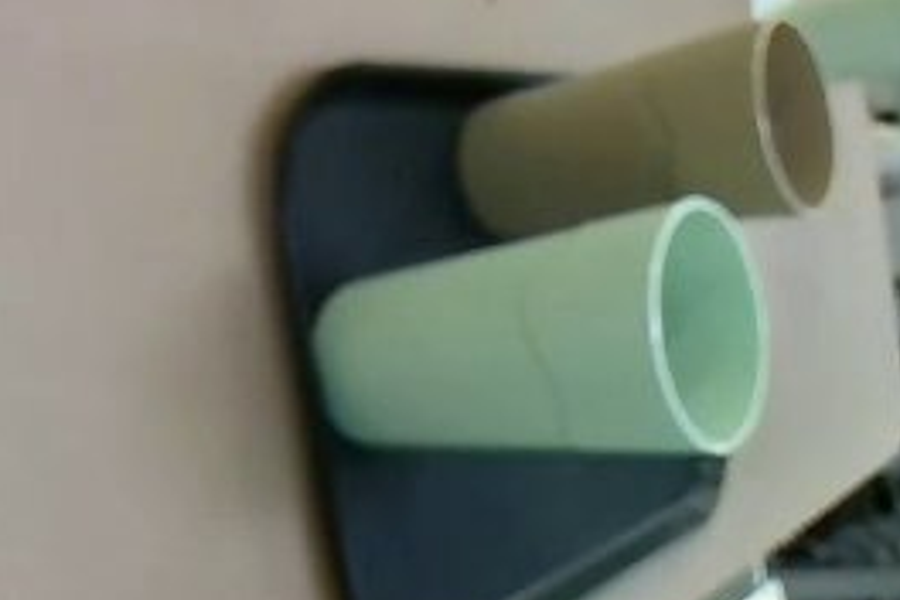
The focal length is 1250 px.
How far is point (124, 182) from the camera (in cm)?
40.1
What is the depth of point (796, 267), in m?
0.918
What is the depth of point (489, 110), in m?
0.570
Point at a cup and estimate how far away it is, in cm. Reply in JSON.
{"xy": [608, 335], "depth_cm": 39.0}
